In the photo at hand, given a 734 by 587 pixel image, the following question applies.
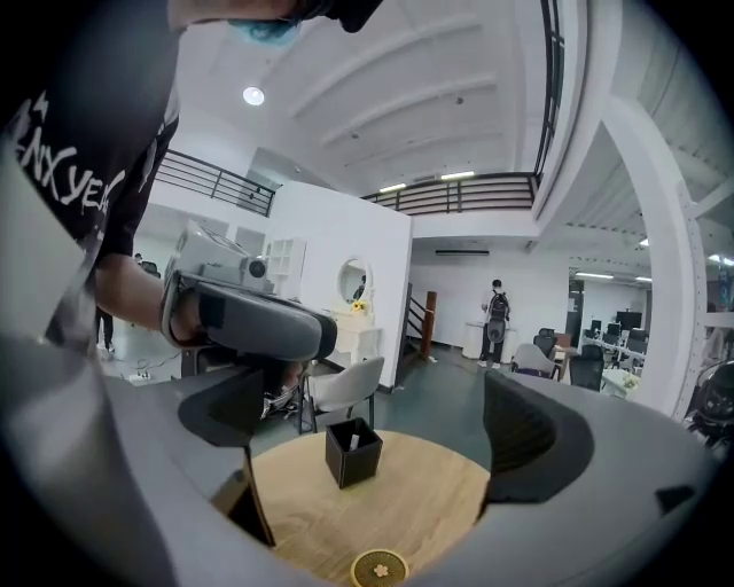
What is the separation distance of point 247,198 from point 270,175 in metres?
1.67

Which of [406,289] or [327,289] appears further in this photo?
[327,289]

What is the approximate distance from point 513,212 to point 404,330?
2.75 m

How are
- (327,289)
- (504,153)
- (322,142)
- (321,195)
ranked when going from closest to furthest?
(327,289)
(321,195)
(504,153)
(322,142)

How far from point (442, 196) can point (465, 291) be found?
2.17 m

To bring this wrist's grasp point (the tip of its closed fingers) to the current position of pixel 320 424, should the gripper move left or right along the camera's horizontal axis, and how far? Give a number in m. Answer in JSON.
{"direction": "left", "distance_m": 0.387}

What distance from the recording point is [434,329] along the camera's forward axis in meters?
4.12

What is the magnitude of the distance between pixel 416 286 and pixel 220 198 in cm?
561.4

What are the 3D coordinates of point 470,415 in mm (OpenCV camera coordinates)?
(1027, 1269, 1377)

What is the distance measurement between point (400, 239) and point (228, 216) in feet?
14.94

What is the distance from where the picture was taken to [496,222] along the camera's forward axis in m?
2.52

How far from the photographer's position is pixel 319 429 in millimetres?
1141

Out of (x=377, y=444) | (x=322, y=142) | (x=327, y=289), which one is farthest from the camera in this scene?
(x=322, y=142)

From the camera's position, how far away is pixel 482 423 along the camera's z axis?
122.6cm

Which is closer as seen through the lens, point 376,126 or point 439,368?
point 439,368

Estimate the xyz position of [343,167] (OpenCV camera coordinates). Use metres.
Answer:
(-1.009, -4.932, 6.230)

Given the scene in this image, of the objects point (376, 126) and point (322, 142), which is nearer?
point (376, 126)

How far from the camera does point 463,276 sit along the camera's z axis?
3.79 meters

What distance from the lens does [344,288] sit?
7.779ft

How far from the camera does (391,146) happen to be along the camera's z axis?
186.74 inches

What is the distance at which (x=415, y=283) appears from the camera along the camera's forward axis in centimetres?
447.6

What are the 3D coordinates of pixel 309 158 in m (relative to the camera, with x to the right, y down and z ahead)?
(-2.120, -4.677, 5.226)

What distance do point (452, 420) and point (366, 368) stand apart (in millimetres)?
1245

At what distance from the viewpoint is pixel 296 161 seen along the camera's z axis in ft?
16.44

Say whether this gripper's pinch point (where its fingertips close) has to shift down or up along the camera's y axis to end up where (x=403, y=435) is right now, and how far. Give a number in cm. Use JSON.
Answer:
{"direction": "down", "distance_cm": 37.0}

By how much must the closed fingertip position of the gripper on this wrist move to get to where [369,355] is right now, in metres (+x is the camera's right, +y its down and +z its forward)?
(0.023, 0.668, 1.705)

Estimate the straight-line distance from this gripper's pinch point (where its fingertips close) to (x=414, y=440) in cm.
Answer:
48.7
